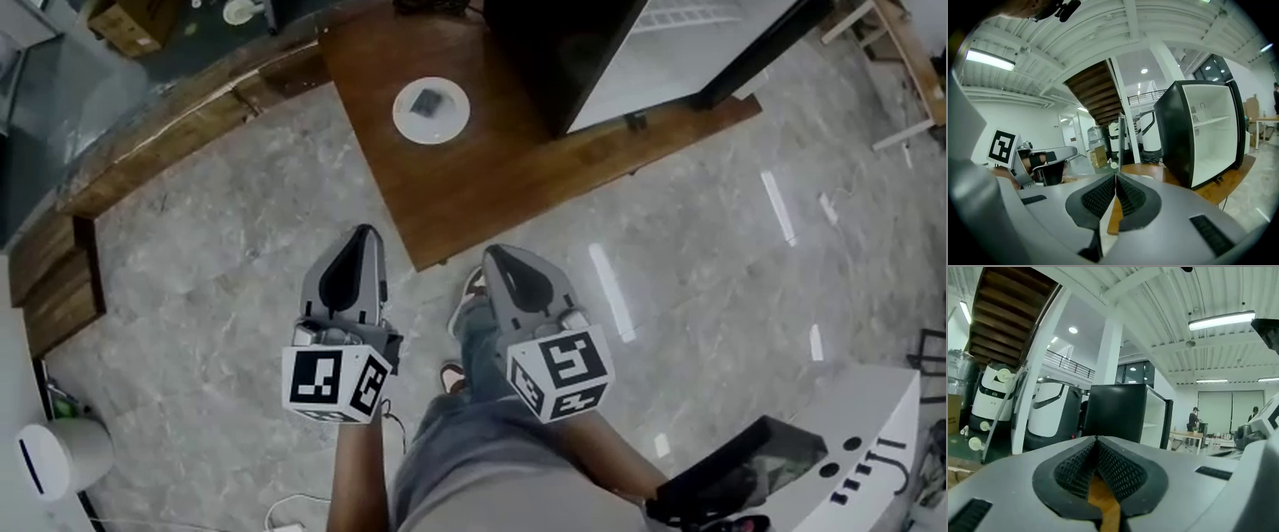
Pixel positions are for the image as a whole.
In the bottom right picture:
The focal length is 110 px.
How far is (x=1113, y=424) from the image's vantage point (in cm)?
75.2

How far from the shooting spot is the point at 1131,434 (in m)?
0.669

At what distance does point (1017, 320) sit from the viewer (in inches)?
70.42

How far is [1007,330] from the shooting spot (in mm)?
1870

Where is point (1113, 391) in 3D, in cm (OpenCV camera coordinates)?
(0.1, -5.4, 78.7)

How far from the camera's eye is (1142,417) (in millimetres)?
651

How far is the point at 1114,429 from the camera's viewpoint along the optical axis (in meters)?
0.744

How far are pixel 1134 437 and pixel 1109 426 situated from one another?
19.1cm

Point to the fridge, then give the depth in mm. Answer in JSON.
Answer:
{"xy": [1121, 412], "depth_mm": 728}

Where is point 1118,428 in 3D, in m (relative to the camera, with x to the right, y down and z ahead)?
(0.035, 0.189, 0.725)

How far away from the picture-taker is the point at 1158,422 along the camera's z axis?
112.5 centimetres

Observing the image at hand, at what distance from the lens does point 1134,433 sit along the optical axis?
0.656 m
